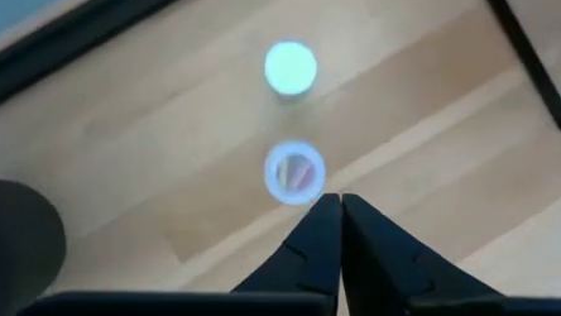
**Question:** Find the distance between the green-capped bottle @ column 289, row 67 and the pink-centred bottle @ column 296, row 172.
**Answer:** 2.1 in.

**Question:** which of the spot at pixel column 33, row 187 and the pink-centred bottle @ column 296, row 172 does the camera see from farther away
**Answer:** The spot at pixel column 33, row 187.

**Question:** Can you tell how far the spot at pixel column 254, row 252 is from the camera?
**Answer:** 10.7 in.

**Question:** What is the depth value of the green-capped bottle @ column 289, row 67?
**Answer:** 7.9 in.

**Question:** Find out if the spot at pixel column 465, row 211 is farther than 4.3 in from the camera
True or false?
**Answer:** True.

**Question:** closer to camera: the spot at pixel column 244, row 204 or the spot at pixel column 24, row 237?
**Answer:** The spot at pixel column 24, row 237.

